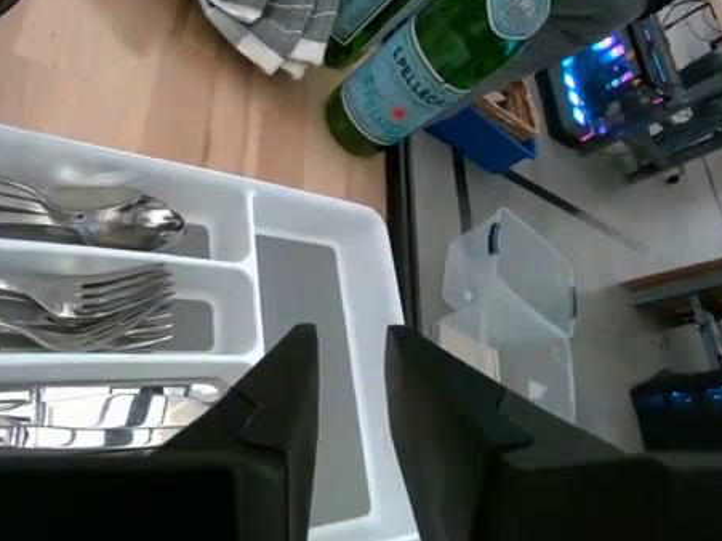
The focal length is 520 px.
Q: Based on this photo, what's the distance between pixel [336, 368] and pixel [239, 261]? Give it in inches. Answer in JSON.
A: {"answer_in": 4.9}
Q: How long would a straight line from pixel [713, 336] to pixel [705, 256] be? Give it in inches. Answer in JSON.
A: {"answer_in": 48.4}
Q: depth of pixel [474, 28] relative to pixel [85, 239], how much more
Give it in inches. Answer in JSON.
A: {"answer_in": 4.1}
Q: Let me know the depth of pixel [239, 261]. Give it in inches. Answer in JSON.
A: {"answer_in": 13.3}
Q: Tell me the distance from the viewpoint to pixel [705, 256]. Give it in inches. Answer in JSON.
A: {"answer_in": 133.7}
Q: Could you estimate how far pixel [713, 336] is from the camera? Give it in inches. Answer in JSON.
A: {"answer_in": 93.8}
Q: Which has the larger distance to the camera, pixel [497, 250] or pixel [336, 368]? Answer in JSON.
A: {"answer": "pixel [497, 250]"}
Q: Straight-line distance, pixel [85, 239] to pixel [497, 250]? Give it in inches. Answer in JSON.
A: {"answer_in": 56.4}
